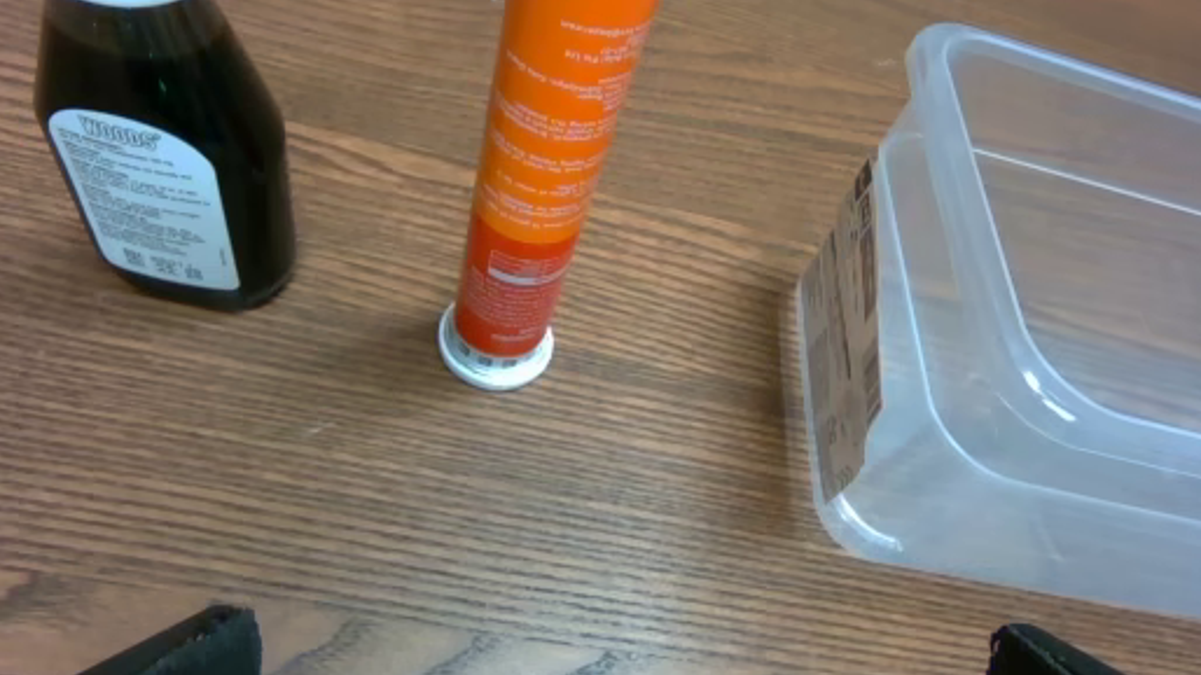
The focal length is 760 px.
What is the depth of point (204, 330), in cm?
21.1
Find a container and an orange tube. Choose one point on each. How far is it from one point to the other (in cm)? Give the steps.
Container: at (1118, 430), depth ≈ 14.4 cm
Orange tube: at (582, 3), depth ≈ 12.8 cm
Difference across the image ≈ 12.5 cm
Depth difference = 14.4 − 12.8 = 1.6 cm
Total distance = √(difference across the image² + depth difference²) = √(12.5² + 1.6²) = 12.6 cm
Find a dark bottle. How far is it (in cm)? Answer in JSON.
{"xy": [157, 113], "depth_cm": 15.7}
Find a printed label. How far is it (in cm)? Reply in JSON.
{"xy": [141, 174], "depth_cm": 17.0}
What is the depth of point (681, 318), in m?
0.26
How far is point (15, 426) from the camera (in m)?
0.18
